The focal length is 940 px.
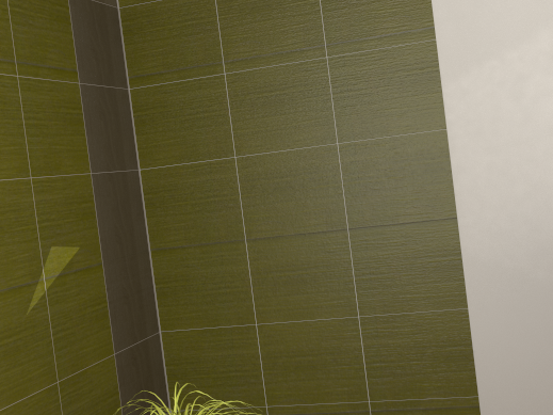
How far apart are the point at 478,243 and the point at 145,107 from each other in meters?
1.79

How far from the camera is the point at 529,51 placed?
426 centimetres

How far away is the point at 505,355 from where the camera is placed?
14.4 feet

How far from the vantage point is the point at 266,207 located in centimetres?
465

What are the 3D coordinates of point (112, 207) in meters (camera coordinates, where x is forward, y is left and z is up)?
(4.49, 0.78, 0.00)

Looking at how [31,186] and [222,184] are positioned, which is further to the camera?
[222,184]

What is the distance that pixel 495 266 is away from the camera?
4.36 meters

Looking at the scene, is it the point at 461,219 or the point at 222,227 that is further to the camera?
the point at 222,227

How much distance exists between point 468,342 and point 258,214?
117 cm

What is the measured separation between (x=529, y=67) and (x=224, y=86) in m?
1.45

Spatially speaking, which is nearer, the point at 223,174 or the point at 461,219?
the point at 461,219

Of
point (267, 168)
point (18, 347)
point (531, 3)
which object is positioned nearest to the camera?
point (18, 347)

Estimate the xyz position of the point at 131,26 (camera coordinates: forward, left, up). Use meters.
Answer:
(4.79, 0.74, 0.92)

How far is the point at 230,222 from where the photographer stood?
15.4 ft

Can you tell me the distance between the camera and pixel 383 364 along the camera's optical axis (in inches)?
179

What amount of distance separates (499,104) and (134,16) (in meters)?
1.86

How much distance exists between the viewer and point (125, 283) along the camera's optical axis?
4.53 metres

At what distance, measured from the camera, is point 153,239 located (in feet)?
15.9

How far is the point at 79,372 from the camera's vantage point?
4.02 metres

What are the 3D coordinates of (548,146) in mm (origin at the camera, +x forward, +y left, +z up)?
(4265, -1221, 273)

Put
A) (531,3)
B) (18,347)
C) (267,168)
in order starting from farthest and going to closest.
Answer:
(267,168) → (531,3) → (18,347)

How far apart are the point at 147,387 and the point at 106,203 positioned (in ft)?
3.10

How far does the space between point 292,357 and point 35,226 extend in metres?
1.51
